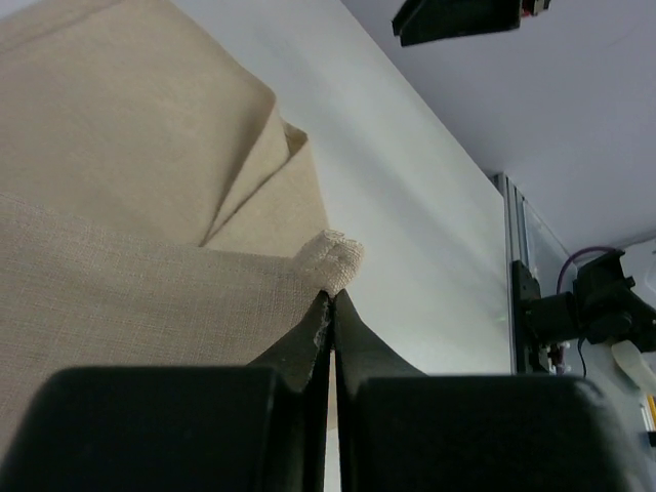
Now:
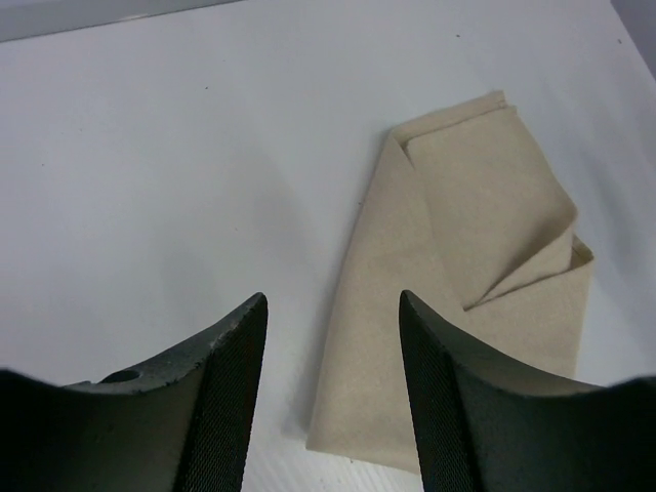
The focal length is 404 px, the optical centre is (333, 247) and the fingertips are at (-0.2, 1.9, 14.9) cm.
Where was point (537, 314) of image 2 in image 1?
[275, 222]
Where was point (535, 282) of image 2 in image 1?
[257, 189]
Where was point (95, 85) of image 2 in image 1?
out of view
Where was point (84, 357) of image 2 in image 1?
out of view
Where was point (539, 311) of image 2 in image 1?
[276, 218]
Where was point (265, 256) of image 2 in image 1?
out of view
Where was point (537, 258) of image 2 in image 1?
[250, 163]
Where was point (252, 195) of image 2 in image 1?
out of view
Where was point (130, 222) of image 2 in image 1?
out of view
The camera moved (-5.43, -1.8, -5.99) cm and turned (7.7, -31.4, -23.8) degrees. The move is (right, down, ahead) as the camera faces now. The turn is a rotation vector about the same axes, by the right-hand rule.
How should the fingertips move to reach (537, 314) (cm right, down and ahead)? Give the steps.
Match in image 1: (275, 222)
Lens distortion: small, but the point shifts too little to triangulate reliably
Depth ≈ 34.1 cm
Right of the camera ≈ 17.4 cm
Down from the camera ≈ 5.7 cm
Offset = (right, down, depth) - fingertips = (17.4, 5.7, 34.1) - (-0.2, 1.9, 14.9) = (17.6, 3.8, 19.2) cm
Would the fingertips close on that exact spot? no
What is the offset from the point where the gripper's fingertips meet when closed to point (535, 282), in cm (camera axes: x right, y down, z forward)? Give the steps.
Match in image 1: (257, 189)
Lens distortion: small, but the point shifts too little to triangulate reliably
Depth ≈ 34.6 cm
Right of the camera ≈ 17.5 cm
Down from the camera ≈ 3.0 cm
Offset = (right, down, depth) - fingertips = (17.5, 3.0, 34.6) - (-0.2, 1.9, 14.9) = (17.7, 1.1, 19.7) cm
Would the fingertips close on that exact spot? no
